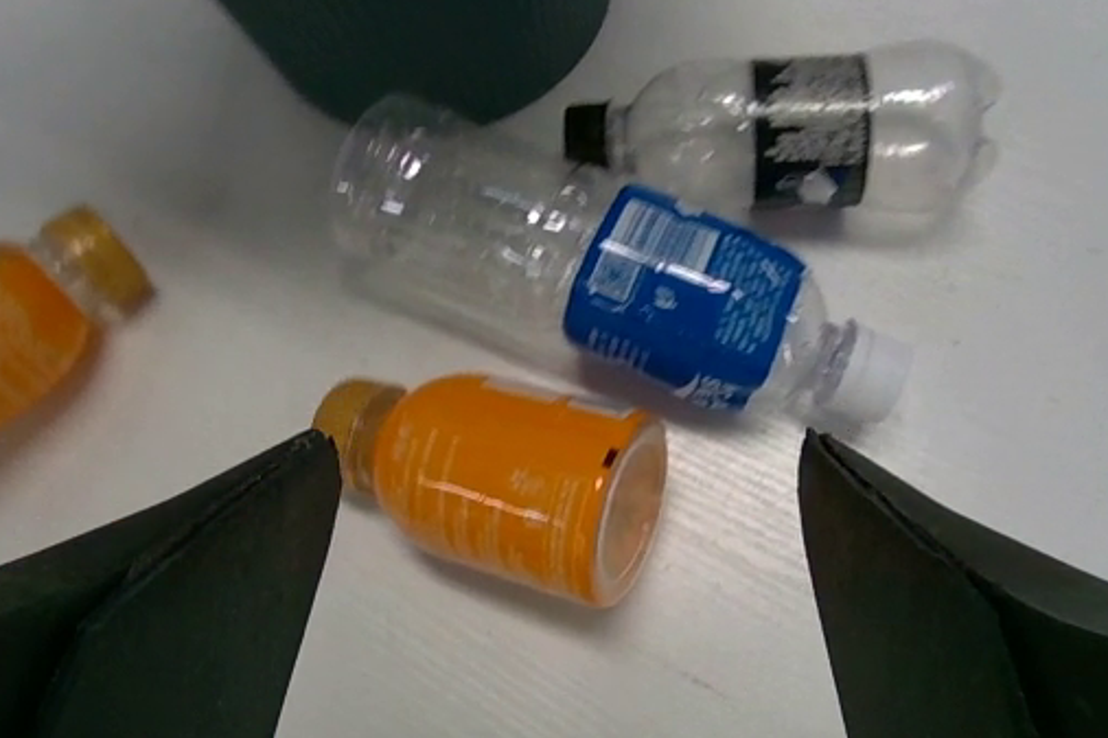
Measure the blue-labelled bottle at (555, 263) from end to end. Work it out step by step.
Real size ≈ 20.9 cm
Edge pixels: (333, 179), (898, 393)
Size in pixels = √((898 − 333)² + (393 − 179)²) = 604 px
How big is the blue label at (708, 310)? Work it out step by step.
Real size ≈ 6.9 cm
Edge pixels: (587, 251), (778, 345)
Size in pixels = √((778 − 587)² + (345 − 251)²) = 213 px
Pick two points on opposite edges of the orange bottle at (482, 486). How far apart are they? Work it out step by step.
Real size ≈ 5.8 cm
Edge pixels: (464, 562), (507, 383)
Size in pixels = √((507 − 464)² + (562 − 383)²) = 184 px
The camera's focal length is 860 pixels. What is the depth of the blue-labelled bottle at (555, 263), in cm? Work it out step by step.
Depth = focal length × real size ÷ size in pixels = 860 × 20.9 ÷ 604 = 29.8 cm
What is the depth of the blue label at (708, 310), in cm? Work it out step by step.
Depth = focal length × real size ÷ size in pixels = 860 × 6.9 ÷ 213 = 27.9 cm
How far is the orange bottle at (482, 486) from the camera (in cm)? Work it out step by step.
Depth = focal length × real size ÷ size in pixels = 860 × 5.8 ÷ 184 = 27.1 cm
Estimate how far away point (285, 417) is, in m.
0.34
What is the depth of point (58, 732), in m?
0.07
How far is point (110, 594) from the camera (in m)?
0.08
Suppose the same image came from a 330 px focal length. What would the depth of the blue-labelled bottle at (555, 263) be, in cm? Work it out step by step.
Depth = focal length × real size ÷ size in pixels = 330 × 20.9 ÷ 604 = 11.4 cm
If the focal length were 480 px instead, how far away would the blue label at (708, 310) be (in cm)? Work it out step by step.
Depth = focal length × real size ÷ size in pixels = 480 × 6.9 ÷ 213 = 15.5 cm
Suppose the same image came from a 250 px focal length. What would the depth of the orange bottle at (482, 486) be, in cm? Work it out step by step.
Depth = focal length × real size ÷ size in pixels = 250 × 5.8 ÷ 184 = 7.9 cm
